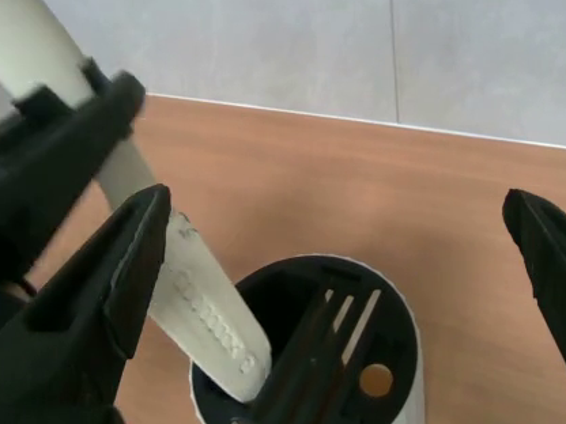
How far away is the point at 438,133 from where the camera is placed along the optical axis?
2.301 ft

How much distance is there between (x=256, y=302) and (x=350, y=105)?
51.8 cm

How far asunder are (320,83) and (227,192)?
0.795 ft

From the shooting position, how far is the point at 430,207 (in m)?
0.623

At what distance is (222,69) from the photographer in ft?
2.770

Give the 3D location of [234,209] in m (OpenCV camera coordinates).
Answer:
(-0.078, -0.003, 0.725)

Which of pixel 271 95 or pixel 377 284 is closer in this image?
pixel 377 284

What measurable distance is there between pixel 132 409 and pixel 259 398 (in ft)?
0.999

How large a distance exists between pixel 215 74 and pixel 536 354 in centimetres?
70.8

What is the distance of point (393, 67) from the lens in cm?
65.4

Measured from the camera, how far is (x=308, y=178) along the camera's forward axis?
28.92 inches

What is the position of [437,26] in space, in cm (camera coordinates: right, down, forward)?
(20.5, -24.7, 57.7)

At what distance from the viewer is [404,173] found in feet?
2.218

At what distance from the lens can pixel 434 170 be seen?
25.94 inches

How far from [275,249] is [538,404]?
36.6 centimetres

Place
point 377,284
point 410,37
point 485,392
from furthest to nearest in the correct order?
1. point 410,37
2. point 485,392
3. point 377,284

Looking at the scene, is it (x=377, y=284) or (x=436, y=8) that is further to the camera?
(x=436, y=8)

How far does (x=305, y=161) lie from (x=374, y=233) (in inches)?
8.29

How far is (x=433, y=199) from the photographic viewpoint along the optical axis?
0.632 m

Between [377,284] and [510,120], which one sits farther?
[510,120]

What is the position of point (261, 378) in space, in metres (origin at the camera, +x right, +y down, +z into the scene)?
(-0.013, 0.103, 0.273)

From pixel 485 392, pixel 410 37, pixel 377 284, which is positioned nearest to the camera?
pixel 377 284

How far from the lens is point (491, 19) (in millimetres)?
537
